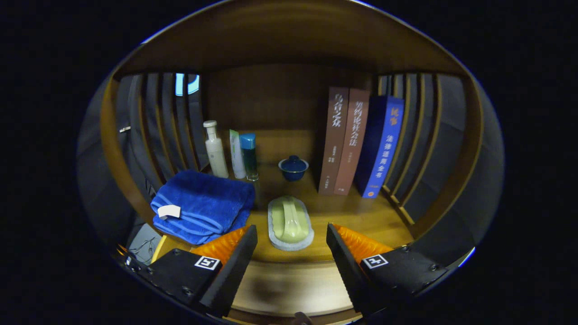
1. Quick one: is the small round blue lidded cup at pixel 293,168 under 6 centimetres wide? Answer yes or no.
no
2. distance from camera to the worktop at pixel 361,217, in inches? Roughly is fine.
Somewhere near 10 inches.
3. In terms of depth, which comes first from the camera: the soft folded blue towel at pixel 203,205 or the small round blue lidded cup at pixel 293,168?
I'd say the soft folded blue towel.
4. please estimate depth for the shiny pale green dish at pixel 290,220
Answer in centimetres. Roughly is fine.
Around 21 centimetres.
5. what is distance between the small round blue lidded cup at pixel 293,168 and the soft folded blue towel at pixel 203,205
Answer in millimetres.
Roughly 224 millimetres in a straight line.
